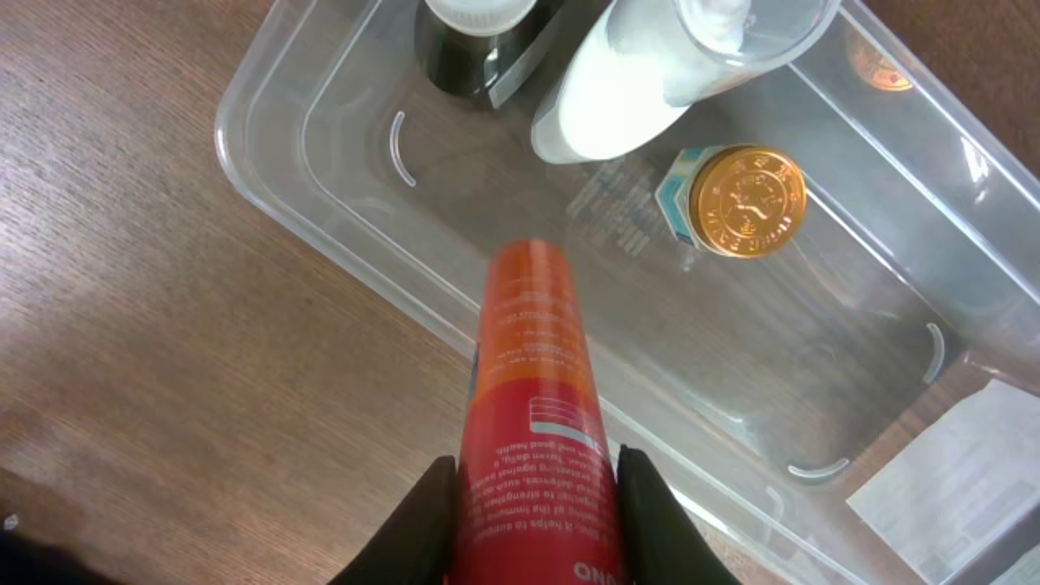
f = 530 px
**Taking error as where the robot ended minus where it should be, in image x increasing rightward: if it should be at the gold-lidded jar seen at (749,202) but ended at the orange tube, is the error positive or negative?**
Negative

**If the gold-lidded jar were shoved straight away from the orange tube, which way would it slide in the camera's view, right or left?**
Right

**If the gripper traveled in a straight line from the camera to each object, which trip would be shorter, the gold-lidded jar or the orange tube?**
The orange tube

